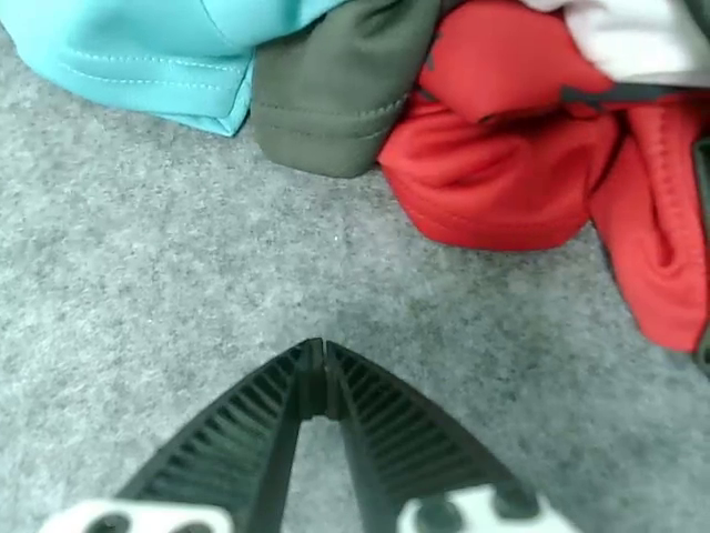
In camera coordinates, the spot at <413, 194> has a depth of 14 centimetres.
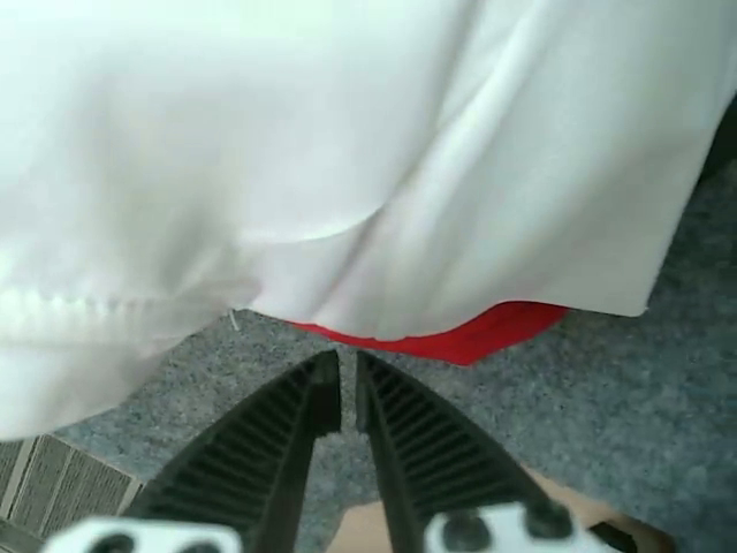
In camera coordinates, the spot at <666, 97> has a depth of 11 centimetres.
